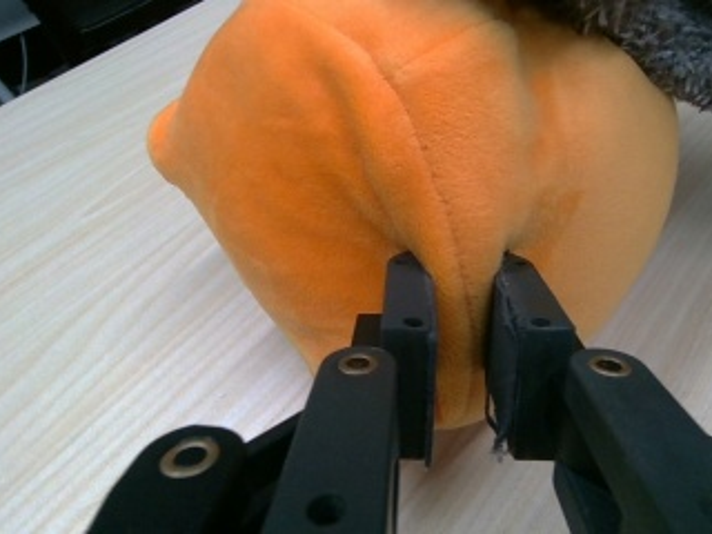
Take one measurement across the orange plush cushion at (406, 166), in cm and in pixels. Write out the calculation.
Actual size: about 11.3 cm
Opposite edges: (217, 33), (611, 311)
Size in pixels = sqrt((611 - 217)^2 + (311 - 33)^2) = 482 px
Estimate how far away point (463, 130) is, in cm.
10.0
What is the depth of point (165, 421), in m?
0.159
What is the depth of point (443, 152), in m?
0.100
